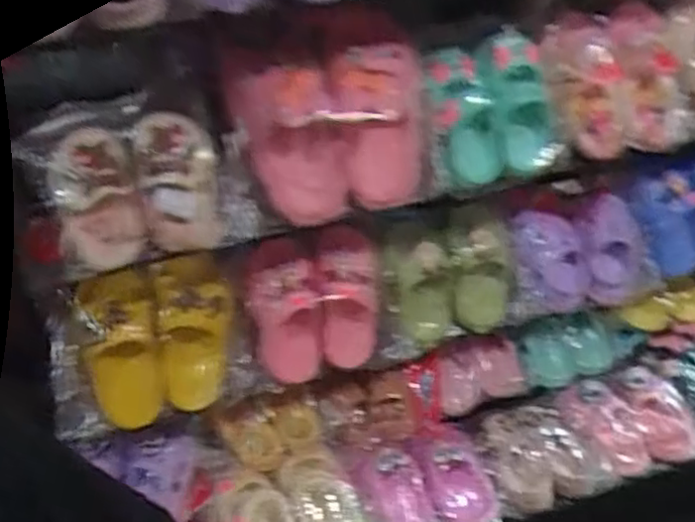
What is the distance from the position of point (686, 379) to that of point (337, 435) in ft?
1.749

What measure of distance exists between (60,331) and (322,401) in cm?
36.3

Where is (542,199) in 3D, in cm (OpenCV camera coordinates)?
(28.8, -9.0, 102.9)

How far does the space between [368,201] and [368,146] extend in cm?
7.7

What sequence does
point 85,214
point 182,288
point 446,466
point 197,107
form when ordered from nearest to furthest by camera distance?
1. point 85,214
2. point 197,107
3. point 182,288
4. point 446,466

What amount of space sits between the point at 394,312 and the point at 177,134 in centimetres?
37.4

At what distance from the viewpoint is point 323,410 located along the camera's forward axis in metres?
0.986

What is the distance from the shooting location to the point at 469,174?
80.4cm

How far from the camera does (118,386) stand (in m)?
0.861

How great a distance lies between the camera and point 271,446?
37.04 inches

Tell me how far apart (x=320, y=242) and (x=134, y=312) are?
247 mm

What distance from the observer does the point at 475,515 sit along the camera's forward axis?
0.898 m

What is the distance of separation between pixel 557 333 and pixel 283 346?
48.0 centimetres

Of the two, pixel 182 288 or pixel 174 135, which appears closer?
pixel 174 135

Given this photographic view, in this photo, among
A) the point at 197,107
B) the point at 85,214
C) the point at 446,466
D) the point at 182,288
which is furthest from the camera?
the point at 446,466

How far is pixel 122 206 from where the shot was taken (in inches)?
27.84

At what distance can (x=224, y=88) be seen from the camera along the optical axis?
2.415 feet

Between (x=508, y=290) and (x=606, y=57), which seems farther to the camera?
(x=508, y=290)

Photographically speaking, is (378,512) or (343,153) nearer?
(343,153)

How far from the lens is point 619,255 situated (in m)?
0.993

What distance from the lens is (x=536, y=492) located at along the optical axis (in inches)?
36.35

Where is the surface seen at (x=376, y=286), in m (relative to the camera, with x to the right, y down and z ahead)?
(0.037, 0.033, 0.904)

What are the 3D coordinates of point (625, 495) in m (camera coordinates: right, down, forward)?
(0.371, 0.314, 0.936)
